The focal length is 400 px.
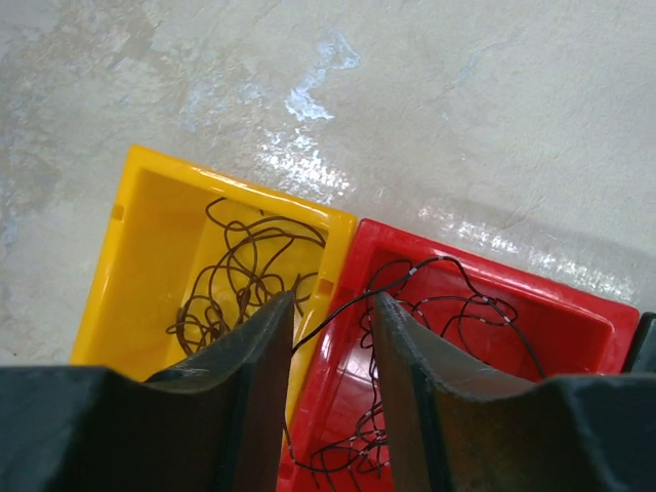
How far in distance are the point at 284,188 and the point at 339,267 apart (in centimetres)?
10.3

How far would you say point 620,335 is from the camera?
161mm

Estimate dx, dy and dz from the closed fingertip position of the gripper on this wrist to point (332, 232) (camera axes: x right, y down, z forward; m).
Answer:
(0.000, -0.027, 0.033)

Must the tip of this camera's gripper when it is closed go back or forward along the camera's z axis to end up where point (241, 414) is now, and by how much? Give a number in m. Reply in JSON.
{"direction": "back", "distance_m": 0.088}

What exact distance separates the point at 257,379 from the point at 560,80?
0.247 meters

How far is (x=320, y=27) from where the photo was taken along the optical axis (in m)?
0.256

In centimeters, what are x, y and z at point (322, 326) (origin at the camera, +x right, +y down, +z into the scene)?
(-0.6, 3.4, 18.3)

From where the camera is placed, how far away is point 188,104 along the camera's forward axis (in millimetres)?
275

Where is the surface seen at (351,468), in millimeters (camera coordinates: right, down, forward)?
(10, 137, 254)

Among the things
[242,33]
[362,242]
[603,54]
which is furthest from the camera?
[242,33]

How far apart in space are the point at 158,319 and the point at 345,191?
14.5 cm

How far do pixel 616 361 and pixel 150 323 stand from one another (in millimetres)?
244

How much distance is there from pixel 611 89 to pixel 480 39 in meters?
0.080

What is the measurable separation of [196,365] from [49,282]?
0.292 m

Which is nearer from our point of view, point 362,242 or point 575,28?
point 362,242

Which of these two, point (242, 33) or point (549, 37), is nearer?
point (549, 37)

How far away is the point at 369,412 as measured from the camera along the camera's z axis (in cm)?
25.7

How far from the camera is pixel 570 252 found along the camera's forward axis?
0.234 metres

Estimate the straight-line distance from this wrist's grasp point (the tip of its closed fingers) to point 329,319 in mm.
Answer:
36

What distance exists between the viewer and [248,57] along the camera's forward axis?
0.266 meters

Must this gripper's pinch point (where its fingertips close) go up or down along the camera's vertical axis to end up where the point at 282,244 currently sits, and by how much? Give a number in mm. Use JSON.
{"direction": "up", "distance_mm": 23}

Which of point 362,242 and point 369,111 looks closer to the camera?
point 362,242

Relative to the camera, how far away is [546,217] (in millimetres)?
236

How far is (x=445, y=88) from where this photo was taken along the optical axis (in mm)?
244

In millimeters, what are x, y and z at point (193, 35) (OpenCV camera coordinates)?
(-98, -148, 273)

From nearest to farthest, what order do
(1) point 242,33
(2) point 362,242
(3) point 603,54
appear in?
(2) point 362,242
(3) point 603,54
(1) point 242,33

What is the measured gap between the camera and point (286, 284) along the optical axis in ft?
0.863
